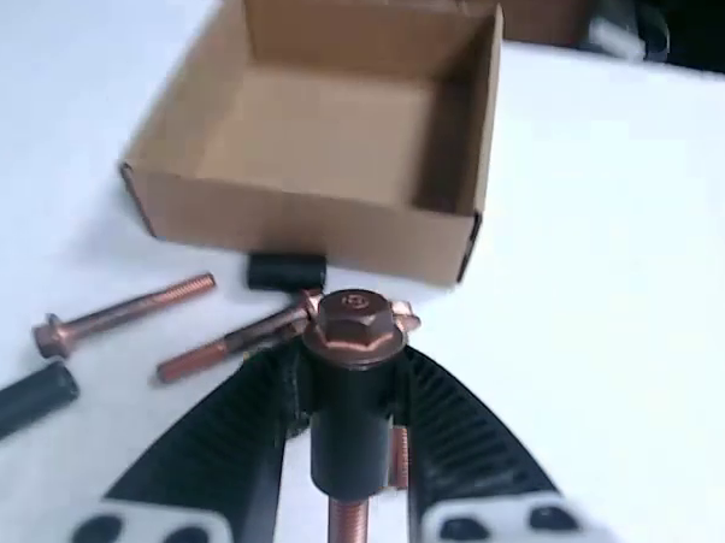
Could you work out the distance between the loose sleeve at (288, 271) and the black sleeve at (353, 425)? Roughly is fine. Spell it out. thirteen centimetres
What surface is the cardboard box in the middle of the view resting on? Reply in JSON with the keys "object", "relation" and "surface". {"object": "cardboard box", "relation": "on", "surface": "white tabletop"}
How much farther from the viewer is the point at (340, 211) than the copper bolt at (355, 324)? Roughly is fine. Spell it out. eleven centimetres
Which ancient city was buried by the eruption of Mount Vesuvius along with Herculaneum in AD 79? Pompeii was buried along with Herculaneum.
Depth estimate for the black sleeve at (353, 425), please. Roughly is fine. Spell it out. twelve centimetres
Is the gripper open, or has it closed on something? The gripper is closed on a black sleeve with a bolt through it.
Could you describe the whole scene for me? A robot gripper is working over a white surface, where copper-coloured bolts and black cylindrical sleeves are scattered about. An open cardboard box sits beyond them, and the background is blurry.
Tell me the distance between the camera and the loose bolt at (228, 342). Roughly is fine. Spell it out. twenty-three centimetres
